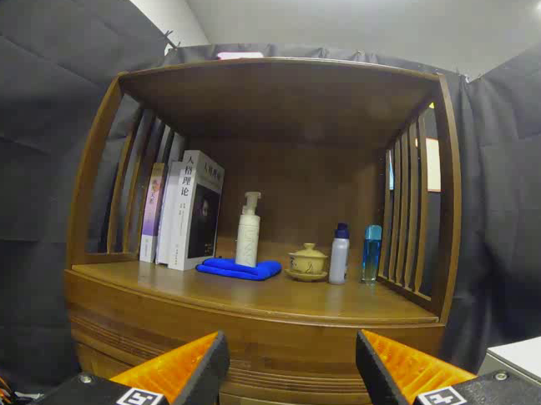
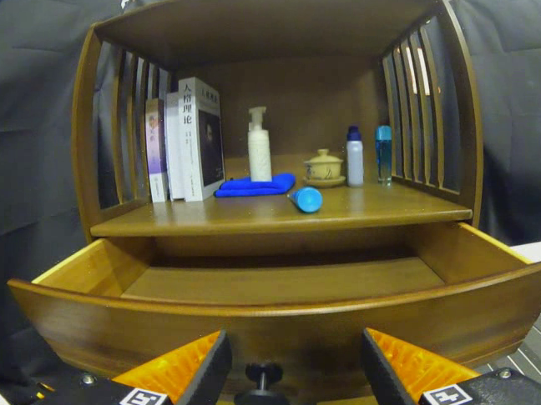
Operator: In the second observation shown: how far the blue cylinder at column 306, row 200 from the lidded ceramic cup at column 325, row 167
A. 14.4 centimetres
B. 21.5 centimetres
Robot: B
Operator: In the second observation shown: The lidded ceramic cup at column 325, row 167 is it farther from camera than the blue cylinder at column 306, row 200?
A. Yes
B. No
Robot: A
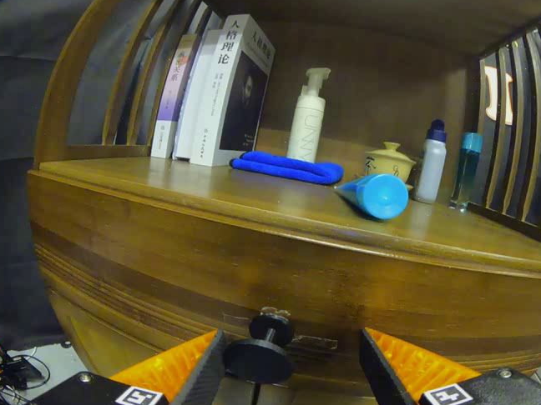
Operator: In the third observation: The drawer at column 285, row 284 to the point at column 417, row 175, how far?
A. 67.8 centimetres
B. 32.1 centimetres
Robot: B
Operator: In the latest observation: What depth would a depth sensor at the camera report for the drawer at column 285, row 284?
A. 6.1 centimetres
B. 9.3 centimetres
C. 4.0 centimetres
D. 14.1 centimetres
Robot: D
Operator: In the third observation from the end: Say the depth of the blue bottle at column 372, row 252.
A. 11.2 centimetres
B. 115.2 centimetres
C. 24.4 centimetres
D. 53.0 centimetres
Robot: D
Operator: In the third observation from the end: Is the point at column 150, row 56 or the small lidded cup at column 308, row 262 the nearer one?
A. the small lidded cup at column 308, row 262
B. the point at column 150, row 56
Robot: A
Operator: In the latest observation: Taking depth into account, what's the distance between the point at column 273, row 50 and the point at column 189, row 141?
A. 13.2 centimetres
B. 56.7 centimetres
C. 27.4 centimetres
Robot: C
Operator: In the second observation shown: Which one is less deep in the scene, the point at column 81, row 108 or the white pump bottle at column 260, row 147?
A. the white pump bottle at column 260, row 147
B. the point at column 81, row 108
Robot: B
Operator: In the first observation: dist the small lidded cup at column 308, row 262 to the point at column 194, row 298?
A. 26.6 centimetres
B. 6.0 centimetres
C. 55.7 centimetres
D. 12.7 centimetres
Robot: A
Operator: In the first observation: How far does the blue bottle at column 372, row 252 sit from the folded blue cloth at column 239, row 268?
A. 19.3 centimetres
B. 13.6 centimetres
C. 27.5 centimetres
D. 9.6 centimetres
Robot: C
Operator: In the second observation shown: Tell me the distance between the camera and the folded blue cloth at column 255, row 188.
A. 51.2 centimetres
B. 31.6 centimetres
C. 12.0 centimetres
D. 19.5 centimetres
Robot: A
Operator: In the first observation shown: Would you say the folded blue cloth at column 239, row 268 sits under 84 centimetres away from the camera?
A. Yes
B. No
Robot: A
